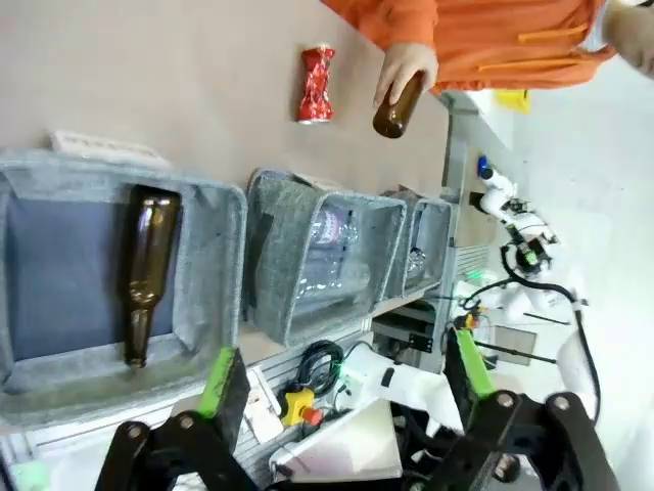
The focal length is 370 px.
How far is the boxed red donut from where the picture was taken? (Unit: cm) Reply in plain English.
I can't answer that: there isn't a boxed red donut in the photo.

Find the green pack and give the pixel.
I can't tell, because I don't see any green pack.

